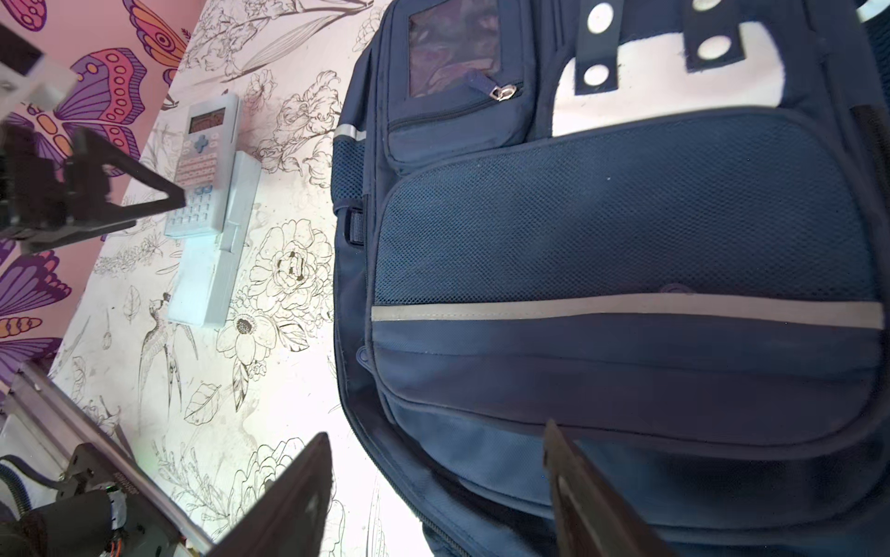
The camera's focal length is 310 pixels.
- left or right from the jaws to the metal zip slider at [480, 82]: right
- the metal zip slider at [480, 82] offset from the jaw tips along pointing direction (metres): 0.209
